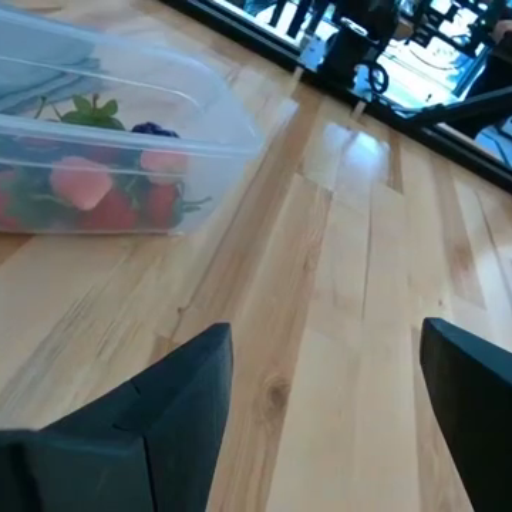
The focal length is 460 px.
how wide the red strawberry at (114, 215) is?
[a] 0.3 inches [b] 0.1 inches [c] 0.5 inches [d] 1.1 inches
[d]
